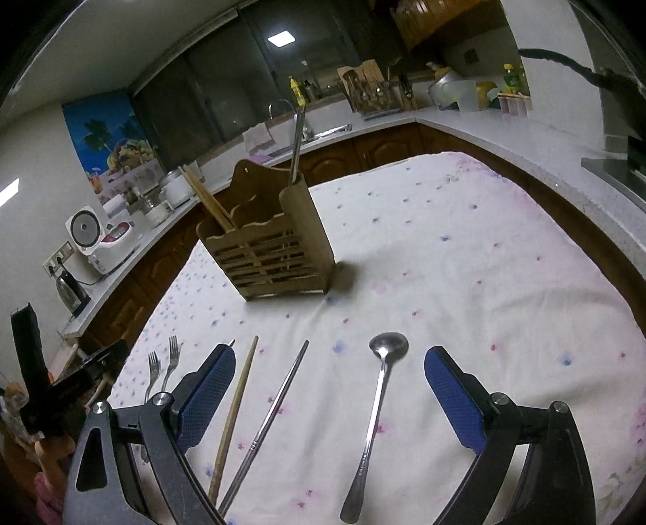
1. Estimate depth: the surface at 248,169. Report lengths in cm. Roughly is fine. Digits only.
29
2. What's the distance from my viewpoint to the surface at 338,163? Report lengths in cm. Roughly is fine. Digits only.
124
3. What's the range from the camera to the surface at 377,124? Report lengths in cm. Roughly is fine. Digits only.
109
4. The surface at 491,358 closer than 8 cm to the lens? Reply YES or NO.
NO.
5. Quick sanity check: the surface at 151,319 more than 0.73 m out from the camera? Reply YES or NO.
NO.
